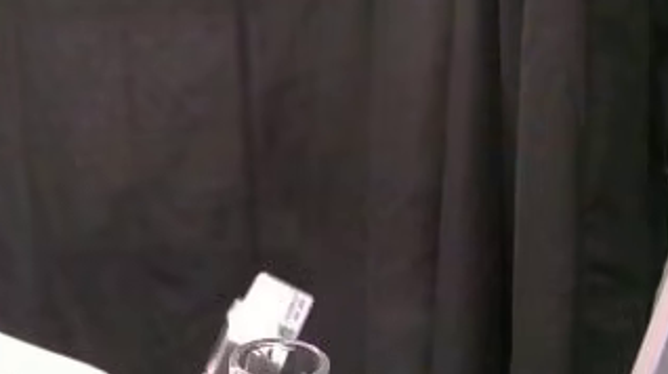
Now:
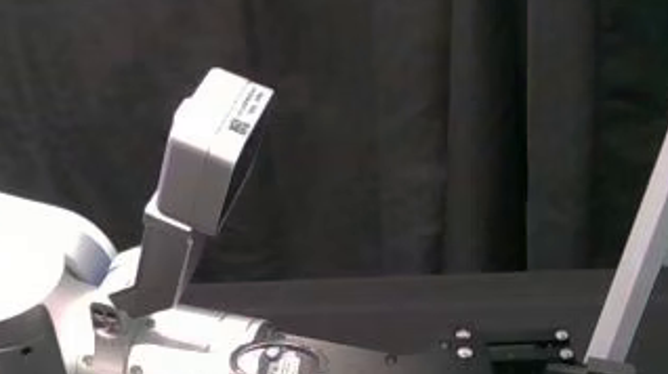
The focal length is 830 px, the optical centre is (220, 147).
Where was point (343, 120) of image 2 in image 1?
[333, 267]
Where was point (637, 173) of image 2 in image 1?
[616, 345]
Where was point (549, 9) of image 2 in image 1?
[535, 185]
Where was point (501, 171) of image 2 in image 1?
[485, 331]
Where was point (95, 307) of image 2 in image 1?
out of view
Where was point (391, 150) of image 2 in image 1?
[379, 300]
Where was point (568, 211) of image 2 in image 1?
out of view
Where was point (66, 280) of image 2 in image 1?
out of view
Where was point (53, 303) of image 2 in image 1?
out of view
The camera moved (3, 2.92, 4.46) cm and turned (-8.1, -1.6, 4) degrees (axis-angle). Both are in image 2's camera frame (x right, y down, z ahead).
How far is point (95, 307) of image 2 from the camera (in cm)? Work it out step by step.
Match in image 1: out of view, so can't triangulate
Estimated depth ≈ 34.3 cm
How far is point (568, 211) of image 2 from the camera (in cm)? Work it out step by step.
Match in image 1: out of view, so can't triangulate
Estimated depth ≈ 82.3 cm
